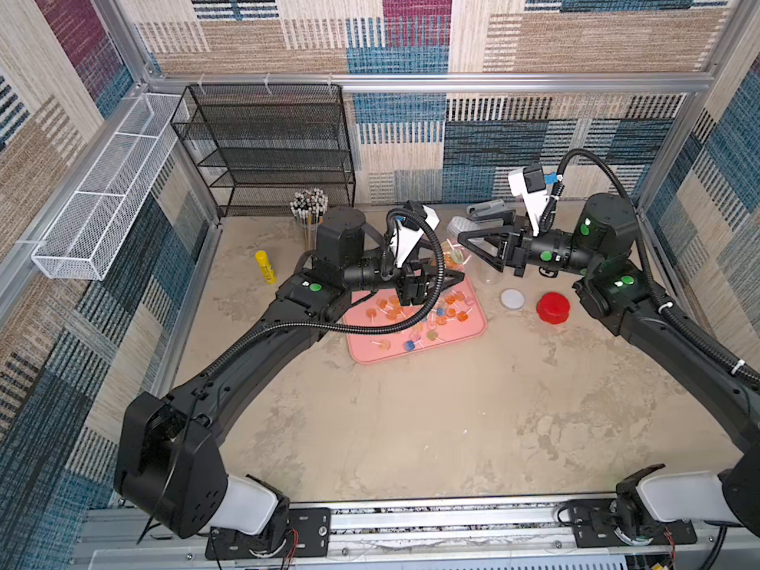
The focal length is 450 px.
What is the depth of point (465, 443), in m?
0.849
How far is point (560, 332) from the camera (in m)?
0.990
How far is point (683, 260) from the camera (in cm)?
110.2
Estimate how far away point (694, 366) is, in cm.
48.7
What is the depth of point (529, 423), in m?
0.867
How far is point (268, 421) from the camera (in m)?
0.872
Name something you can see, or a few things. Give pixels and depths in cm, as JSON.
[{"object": "white jar lid", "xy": [512, 298], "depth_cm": 103.7}]
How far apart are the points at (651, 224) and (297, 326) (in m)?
1.082
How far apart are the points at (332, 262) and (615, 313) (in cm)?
37.0
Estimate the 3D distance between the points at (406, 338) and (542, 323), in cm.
30.7
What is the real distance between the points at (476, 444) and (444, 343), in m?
0.214
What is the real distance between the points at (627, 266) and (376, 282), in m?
0.349
